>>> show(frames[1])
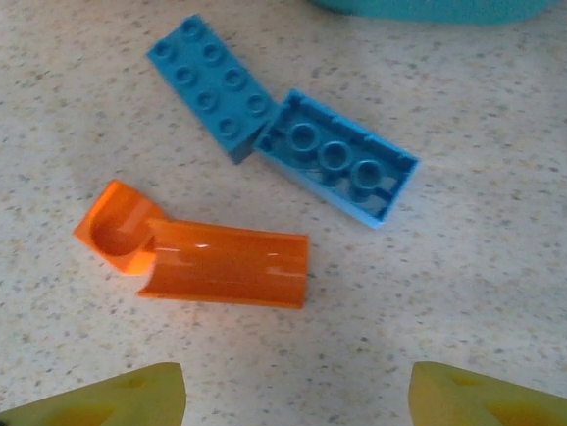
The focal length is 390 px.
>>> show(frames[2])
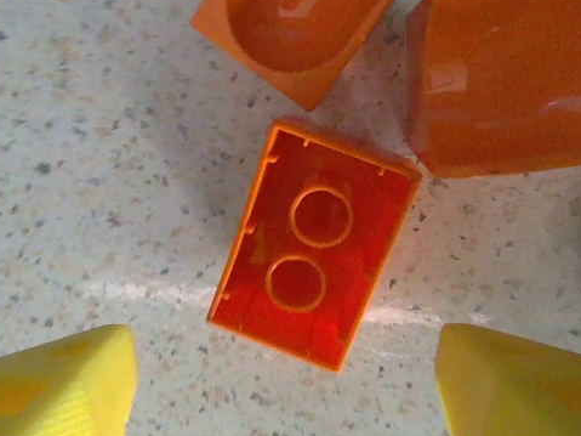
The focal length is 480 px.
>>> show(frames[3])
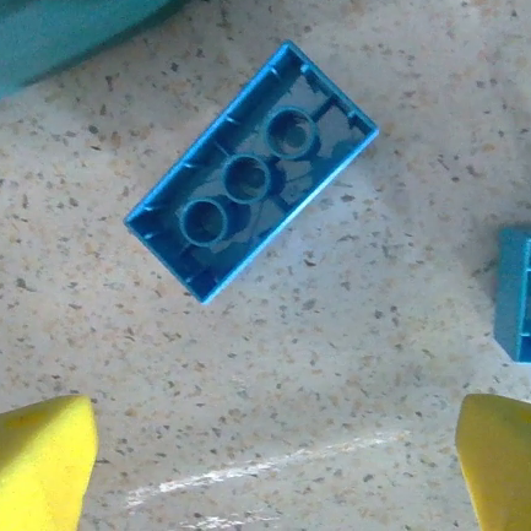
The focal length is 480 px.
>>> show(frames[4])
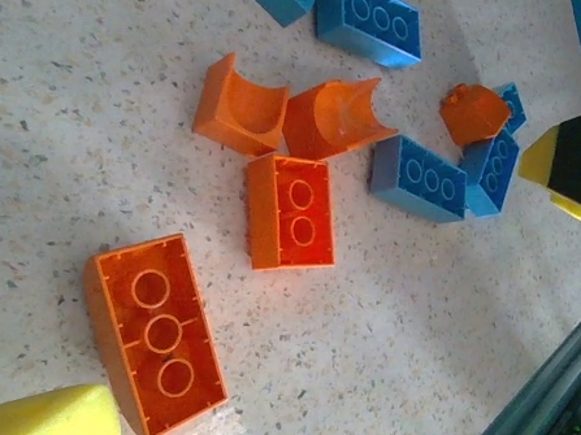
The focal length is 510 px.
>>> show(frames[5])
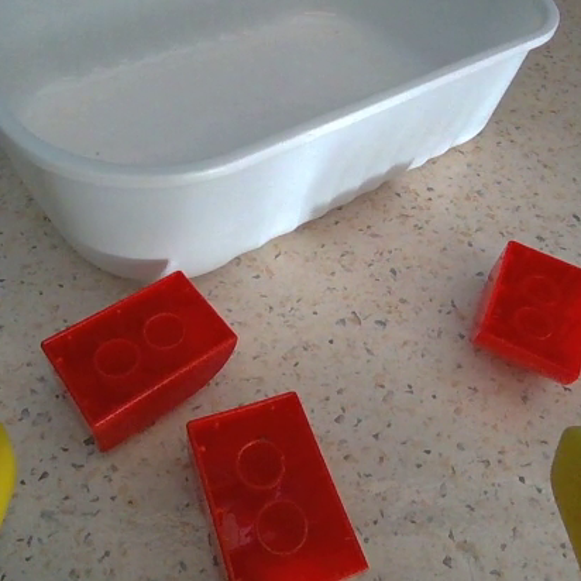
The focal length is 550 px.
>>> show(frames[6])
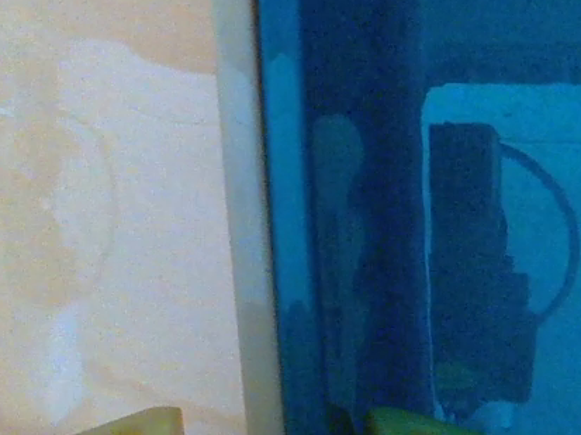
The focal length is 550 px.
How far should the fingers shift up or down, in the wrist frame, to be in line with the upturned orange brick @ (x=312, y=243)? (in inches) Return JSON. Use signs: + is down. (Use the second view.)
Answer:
{"down_in": -0.6}
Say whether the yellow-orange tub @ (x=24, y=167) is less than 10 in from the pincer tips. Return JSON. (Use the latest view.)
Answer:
{"value": true}
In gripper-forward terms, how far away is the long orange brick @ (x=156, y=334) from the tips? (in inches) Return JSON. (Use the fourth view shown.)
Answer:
{"value_in": 2.7}
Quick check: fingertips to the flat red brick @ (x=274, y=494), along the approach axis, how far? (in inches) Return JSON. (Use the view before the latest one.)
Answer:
{"value_in": 1.1}
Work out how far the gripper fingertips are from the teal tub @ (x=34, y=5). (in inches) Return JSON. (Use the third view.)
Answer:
{"value_in": 3.5}
